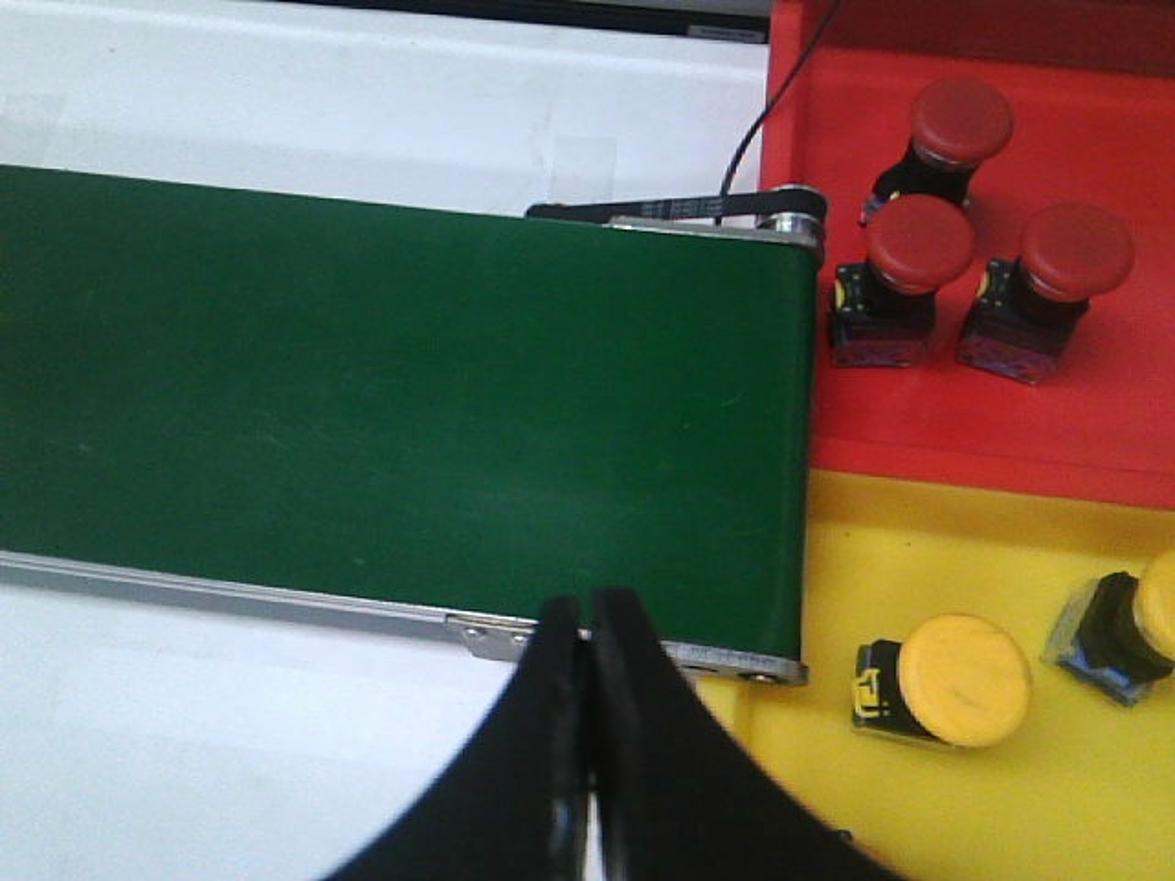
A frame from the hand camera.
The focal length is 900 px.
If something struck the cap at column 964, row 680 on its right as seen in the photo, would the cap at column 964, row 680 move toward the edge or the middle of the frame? the middle
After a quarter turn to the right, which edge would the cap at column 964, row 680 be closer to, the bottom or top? bottom
